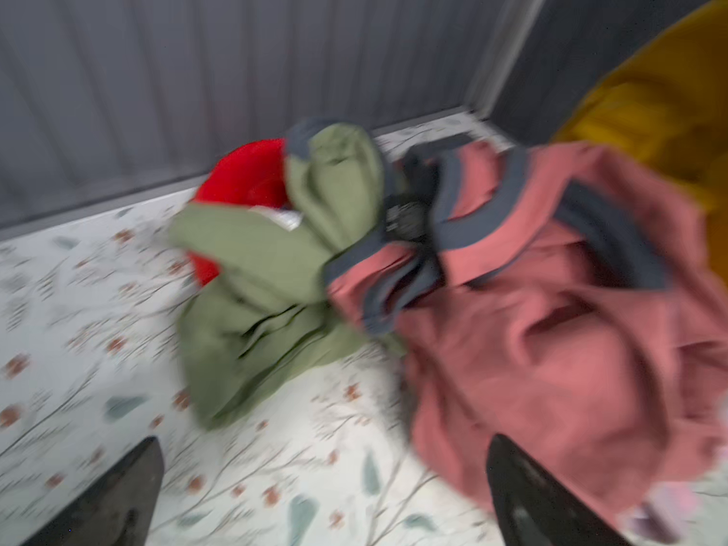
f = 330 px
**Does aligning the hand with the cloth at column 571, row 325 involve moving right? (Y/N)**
Y

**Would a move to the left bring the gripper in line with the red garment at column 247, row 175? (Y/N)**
Y

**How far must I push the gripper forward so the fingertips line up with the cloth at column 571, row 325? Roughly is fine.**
81 millimeters

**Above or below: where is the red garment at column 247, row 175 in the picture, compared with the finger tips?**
above

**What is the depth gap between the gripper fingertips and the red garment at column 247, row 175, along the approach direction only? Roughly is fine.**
368 millimeters

